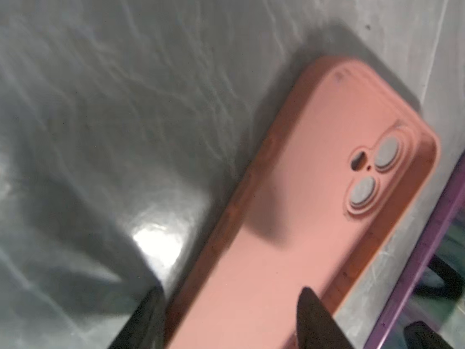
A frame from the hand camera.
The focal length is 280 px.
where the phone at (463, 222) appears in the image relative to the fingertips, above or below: above
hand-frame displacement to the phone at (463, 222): 0.138 m right; 0.023 m down; 0.064 m forward
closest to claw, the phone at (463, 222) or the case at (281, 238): case
